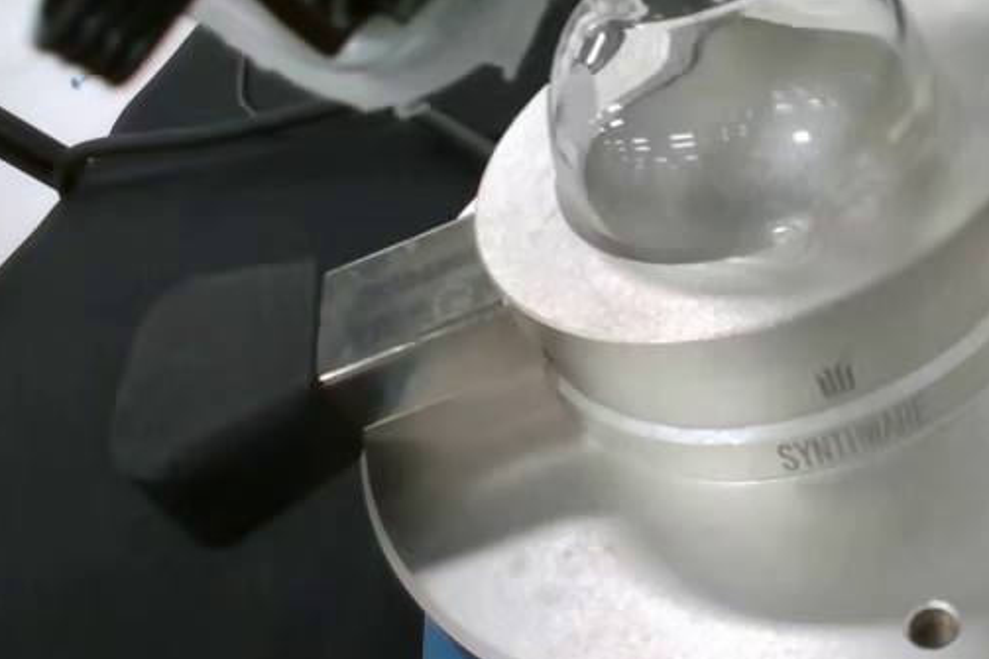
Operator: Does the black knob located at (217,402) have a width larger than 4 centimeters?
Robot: No.
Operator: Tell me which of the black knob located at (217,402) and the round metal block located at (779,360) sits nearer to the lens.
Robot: The round metal block.
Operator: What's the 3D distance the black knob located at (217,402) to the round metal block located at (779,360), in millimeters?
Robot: 80 millimeters.
